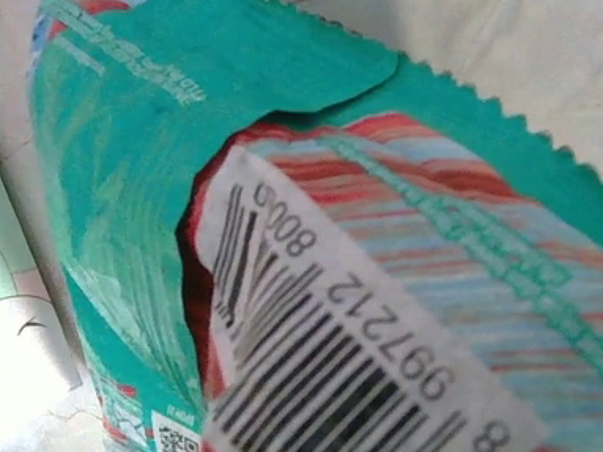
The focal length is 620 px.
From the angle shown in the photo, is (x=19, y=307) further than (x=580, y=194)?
Yes

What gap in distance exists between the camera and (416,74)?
0.303 feet

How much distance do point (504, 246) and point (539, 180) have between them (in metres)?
0.03

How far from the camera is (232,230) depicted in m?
0.07

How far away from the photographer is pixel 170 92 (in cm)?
8.6

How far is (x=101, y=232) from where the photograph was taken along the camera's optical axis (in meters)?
0.09

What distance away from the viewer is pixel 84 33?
98mm

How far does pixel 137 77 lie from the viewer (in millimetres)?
90

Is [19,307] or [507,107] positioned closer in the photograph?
[507,107]

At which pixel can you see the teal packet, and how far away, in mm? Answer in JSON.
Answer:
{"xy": [474, 356], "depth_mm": 50}

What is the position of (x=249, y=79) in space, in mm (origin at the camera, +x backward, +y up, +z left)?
(-84, 19, 7)

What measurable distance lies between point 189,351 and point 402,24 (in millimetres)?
56

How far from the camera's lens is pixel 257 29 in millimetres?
94

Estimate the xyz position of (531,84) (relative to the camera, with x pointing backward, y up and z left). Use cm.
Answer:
(-8.6, 2.0, -3.2)

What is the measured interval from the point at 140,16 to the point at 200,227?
42mm

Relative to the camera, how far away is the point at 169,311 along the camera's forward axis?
8.0 centimetres
